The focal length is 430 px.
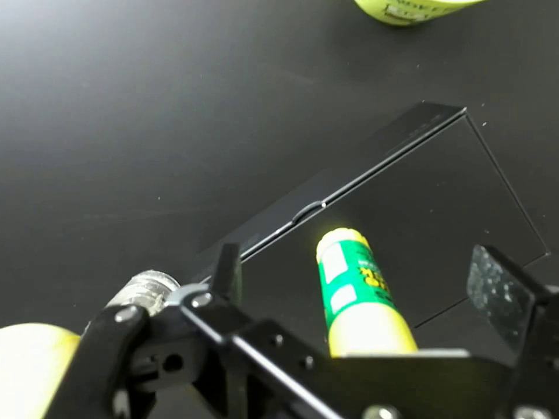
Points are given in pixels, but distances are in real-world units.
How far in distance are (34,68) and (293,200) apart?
200mm

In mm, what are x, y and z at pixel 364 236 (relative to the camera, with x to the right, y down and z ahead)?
(49, 16, 248)

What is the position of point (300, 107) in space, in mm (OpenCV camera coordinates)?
(15, -70, 296)

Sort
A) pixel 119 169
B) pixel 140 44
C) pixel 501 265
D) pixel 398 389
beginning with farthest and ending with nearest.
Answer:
pixel 119 169
pixel 140 44
pixel 501 265
pixel 398 389

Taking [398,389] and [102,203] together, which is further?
[102,203]

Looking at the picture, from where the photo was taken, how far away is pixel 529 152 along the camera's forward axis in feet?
0.987

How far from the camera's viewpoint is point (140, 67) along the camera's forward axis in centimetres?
29.2

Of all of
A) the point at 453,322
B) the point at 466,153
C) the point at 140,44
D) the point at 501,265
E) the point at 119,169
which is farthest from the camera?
the point at 453,322

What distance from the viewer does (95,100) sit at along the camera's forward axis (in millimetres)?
299

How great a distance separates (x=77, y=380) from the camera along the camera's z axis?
85 mm

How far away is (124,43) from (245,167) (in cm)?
11.5

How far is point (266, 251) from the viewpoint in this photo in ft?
0.825

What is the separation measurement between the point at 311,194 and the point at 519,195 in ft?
0.518

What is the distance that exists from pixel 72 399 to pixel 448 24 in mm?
292

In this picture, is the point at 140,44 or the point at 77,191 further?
the point at 77,191

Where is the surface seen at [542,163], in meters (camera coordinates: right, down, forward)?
(0.186, -0.032, 0.303)

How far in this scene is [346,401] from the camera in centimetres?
7.2

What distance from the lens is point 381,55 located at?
0.285 metres

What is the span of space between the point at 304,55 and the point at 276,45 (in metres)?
0.020

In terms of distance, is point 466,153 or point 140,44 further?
point 140,44

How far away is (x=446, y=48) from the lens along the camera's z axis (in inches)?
11.11

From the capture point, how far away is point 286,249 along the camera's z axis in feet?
0.824

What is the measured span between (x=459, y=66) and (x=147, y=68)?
0.690 feet
